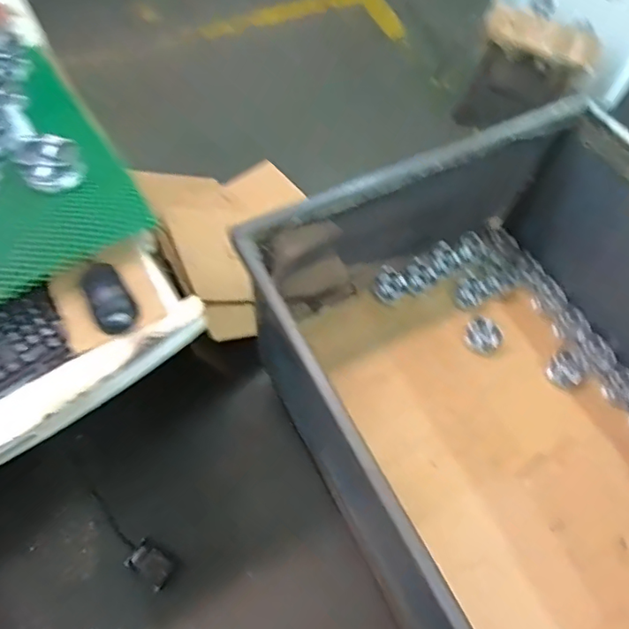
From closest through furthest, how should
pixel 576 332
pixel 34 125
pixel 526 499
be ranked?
1. pixel 34 125
2. pixel 526 499
3. pixel 576 332

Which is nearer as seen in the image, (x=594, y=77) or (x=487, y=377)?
(x=487, y=377)

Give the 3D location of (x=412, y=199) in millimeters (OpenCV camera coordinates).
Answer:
(194, -230, 1052)

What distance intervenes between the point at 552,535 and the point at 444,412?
1.055ft

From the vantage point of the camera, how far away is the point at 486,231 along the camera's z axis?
1.361 metres

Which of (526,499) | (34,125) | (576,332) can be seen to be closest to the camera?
(34,125)

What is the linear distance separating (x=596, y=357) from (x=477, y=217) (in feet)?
1.418

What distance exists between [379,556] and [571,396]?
55.6 centimetres

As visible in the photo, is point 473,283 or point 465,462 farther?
point 473,283

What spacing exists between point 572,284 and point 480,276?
221mm

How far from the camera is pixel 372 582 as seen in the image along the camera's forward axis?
1100mm

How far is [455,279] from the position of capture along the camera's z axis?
130.6cm

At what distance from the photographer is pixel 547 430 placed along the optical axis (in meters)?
1.168

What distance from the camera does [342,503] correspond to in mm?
1170

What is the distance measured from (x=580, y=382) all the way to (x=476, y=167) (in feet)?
1.800

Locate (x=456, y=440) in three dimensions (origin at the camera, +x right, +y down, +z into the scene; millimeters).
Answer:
(306, 272, 1140)

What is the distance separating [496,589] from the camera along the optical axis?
40.65 inches

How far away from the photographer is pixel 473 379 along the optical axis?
1.200m

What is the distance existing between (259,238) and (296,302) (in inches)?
24.54

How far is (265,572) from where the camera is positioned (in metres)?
1.156

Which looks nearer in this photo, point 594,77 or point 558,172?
point 558,172

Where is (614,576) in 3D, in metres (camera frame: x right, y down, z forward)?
(0.586, 0.512, 1.032)

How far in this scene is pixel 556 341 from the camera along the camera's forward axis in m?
1.237
